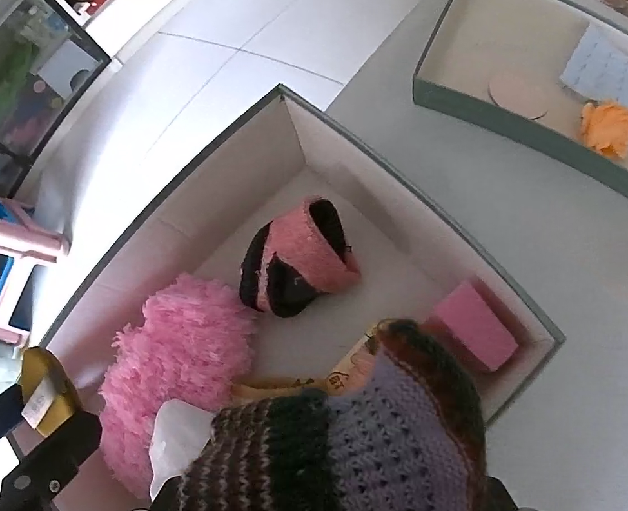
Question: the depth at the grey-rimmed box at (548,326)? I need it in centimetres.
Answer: Approximately 16.5 centimetres

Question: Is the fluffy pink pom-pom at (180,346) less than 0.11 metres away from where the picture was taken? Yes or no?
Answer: No

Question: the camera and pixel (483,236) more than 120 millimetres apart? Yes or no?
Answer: Yes

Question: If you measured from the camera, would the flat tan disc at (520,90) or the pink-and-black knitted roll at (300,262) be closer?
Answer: The pink-and-black knitted roll

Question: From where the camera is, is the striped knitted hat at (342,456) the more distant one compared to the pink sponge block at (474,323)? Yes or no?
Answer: No

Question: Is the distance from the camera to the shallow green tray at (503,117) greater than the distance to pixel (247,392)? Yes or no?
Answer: Yes

